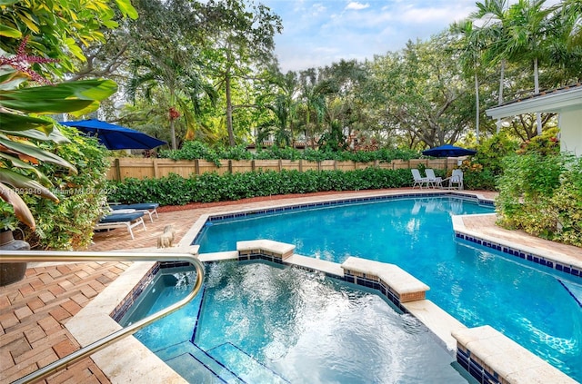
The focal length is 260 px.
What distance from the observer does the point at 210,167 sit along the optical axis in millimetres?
10523

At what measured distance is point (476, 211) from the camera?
963 cm

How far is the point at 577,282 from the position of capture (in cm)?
393

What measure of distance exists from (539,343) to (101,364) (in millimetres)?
4107

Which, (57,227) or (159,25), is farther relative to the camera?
(159,25)

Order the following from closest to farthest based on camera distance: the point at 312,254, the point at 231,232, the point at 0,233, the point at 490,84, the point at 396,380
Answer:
the point at 396,380 < the point at 0,233 < the point at 312,254 < the point at 231,232 < the point at 490,84

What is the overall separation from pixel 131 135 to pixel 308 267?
5.68 metres

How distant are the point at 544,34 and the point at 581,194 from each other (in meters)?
11.5

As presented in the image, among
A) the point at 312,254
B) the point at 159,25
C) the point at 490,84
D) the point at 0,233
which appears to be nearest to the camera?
the point at 0,233

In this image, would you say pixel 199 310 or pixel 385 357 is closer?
pixel 385 357

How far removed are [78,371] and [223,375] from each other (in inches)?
41.7

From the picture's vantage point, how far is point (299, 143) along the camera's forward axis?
29172mm

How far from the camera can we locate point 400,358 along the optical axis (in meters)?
2.49

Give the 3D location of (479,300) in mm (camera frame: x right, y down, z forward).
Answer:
(2604, 1506, 3592)

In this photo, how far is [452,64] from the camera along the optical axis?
17172 millimetres

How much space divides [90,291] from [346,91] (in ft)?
58.8

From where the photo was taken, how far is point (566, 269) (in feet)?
13.7

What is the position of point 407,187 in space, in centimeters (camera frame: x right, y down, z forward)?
(689, -27, 1535)

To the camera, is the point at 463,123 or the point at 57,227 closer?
the point at 57,227

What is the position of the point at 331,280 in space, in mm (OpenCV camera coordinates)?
(630, 1388, 4055)

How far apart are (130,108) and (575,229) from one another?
23712 millimetres

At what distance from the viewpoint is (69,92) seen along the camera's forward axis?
100 cm

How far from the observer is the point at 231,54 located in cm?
1415
